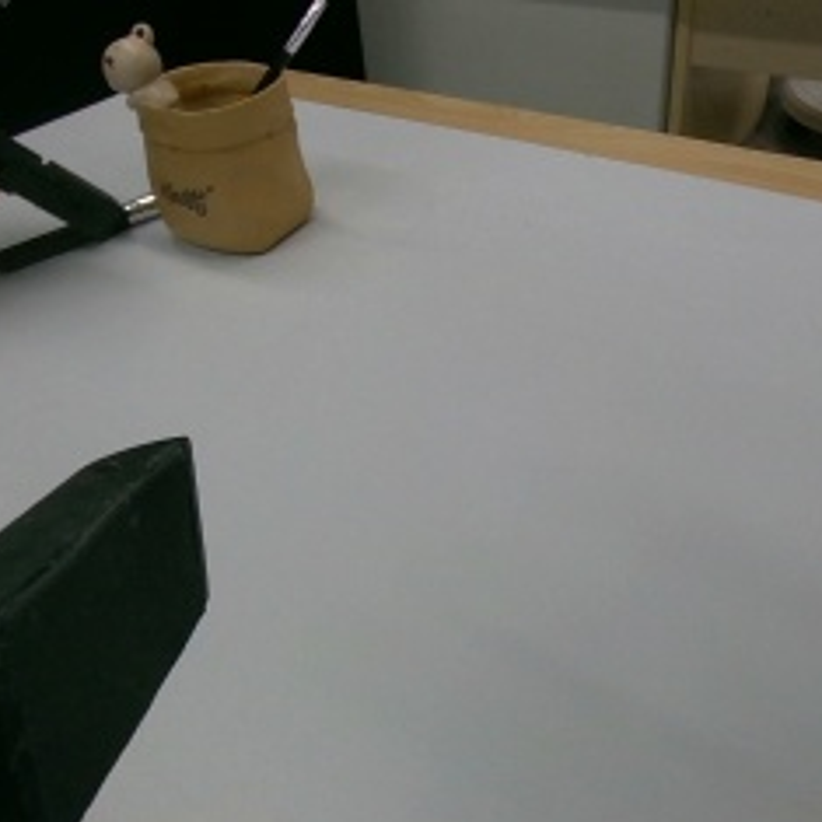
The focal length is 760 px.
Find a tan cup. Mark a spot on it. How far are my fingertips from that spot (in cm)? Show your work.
Where the fingertips would meet: pixel (534, 462), depth ≈ 11.2 cm
Tan cup: pixel (225, 166), depth ≈ 36.7 cm
Ahead = object depth - fingertip depth = 36.7 - 11.2 = 25.5 cm
Right of the fingertips ≈ -13.0 cm
Down from the fingertips ≈ -12.8 cm
Total distance = √(ahead² + right² + down²) = √(25.5² + (-13.0)² + (-12.8)²) = 31.4 cm
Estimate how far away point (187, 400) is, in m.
0.313
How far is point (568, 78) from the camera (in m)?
1.514
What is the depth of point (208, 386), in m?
0.319
